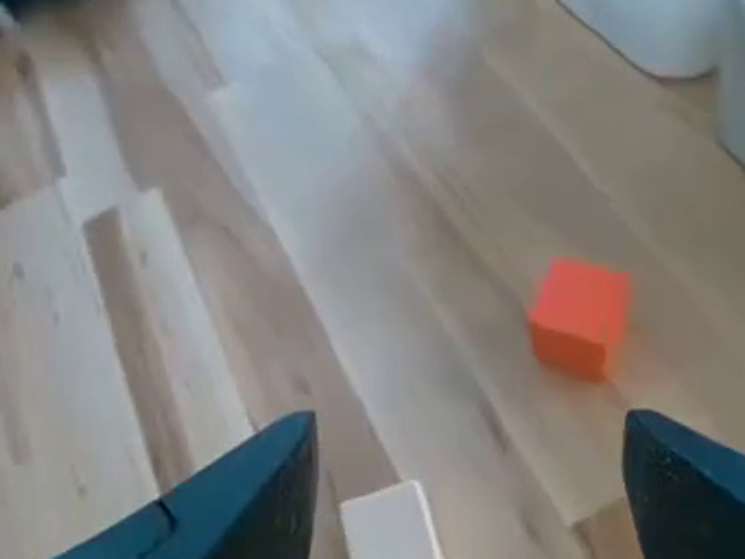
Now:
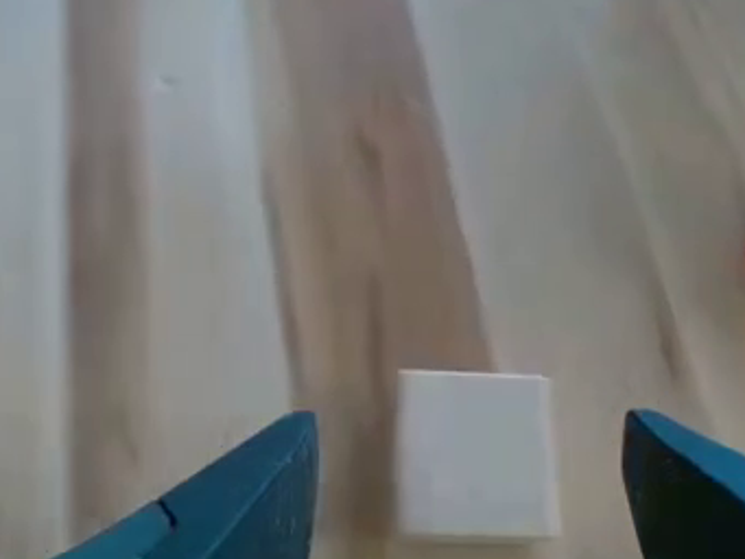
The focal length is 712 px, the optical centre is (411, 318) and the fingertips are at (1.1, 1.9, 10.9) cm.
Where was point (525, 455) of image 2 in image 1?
[413, 527]
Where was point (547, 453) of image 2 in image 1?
[425, 522]
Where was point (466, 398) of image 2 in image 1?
[375, 506]
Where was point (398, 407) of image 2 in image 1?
[342, 522]
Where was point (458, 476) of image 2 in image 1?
[380, 550]
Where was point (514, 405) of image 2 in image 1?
[403, 501]
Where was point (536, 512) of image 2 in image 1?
[429, 557]
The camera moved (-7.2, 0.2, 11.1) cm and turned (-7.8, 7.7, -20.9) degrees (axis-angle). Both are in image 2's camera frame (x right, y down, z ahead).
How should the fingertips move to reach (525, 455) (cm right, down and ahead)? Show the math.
In image 1: (413, 527)
Lens distortion: small
Without the rotation = (413, 527) rotated by (7.8, -7.7, 20.9) degrees = (263, 400)
Parallax in x = 263 - 525 = -262 px
Pixels from centre = 263 - 411 = -148 px
Depth = (focal length × move right - pixels from centre × move ahead) / parallax = (712 × (-7.2) - (-148) × 11.1) / (-262) = (-5126.4 - (-1642.8)) / (-262) = -3483.6 / (-262) = 13.3 cm
Right of the camera = (x - centre x) × depth / focal length = (525 - 411) × 13.3 / 712 = 2.1 cm
Down from the camera = (y - centre y) × depth / focal length = (455 - 318) × 13.3 / 712 = 2.6 cm
From the fingertips = (right, down, depth) - fingertips = (2.1, 2.6, 13.3) - (1.1, 1.9, 10.9) = (1.0, 0.7, 2.4) cm
Between the fingers? no
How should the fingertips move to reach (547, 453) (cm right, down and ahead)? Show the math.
In image 1: (425, 522)
Lens distortion: small
Without the rotation = (425, 522) rotated by (7.8, -7.7, 20.9) degrees = (276, 399)
Parallax in x = 276 - 547 = -271 px
Pixels from centre = 276 - 411 = -135 px
Depth = (focal length × move right - pixels from centre × move ahead) / parallax = (712 × (-7.2) - (-135) × 11.1) / (-271) = (-5126.4 - (-1498.5)) / (-271) = -3627.9 / (-271) = 13.4 cm
Right of the camera = (x - centre x) × depth / focal length = (547 - 411) × 13.4 / 712 = 2.6 cm
Down from the camera = (y - centre y) × depth / focal length = (453 - 318) × 13.4 / 712 = 2.5 cm
From the fingertips = (right, down, depth) - fingertips = (2.6, 2.5, 13.4) - (1.1, 1.9, 10.9) = (1.5, 0.6, 2.5) cm
Between the fingers? no
